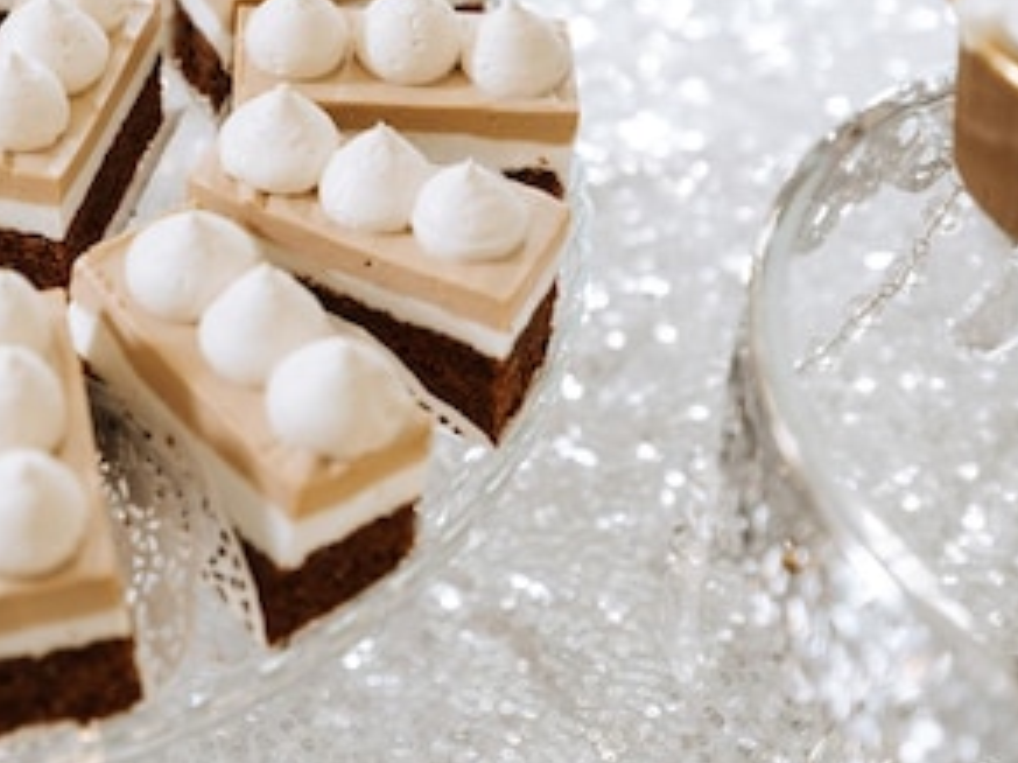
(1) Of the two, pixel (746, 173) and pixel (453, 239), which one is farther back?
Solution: Pixel (746, 173).
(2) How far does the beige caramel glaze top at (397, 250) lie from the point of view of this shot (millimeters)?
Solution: 677 mm.
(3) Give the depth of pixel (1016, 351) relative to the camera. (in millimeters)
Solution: 732 mm.
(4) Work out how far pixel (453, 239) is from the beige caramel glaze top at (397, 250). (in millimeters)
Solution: 14 mm.
